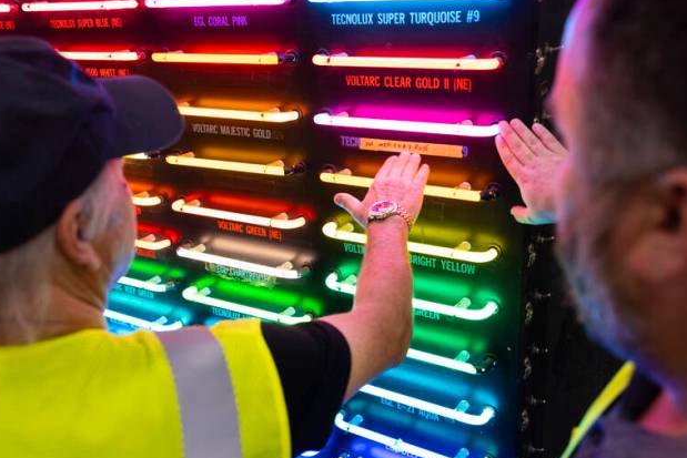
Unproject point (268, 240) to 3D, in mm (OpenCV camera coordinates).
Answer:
(-275, 40, 2631)

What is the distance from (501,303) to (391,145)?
58cm

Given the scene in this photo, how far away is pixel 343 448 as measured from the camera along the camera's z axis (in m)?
2.72

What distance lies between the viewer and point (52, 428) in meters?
1.12

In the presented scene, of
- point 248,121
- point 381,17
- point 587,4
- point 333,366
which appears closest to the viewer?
point 587,4

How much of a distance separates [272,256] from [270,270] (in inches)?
4.3

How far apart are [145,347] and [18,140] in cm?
41

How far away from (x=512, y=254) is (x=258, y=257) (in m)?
0.96

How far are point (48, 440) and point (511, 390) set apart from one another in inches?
61.1

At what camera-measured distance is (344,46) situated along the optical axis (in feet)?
7.26

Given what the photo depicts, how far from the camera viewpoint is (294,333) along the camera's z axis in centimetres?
139

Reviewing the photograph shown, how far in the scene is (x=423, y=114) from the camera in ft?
7.12

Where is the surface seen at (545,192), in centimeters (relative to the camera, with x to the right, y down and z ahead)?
(51, -9, 187)

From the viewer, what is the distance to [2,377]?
113cm

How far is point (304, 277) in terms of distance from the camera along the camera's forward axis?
259 centimetres

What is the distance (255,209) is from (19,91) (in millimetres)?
1570

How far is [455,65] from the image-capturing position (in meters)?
1.96

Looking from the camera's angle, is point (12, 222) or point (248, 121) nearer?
point (12, 222)

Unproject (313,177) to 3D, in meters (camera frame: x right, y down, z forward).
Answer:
(-0.10, -0.17, 2.45)

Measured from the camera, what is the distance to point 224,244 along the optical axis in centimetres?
275

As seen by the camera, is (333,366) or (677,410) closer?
(677,410)

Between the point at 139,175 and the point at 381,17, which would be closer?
the point at 381,17

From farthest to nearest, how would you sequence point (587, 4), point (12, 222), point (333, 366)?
point (333, 366) → point (12, 222) → point (587, 4)
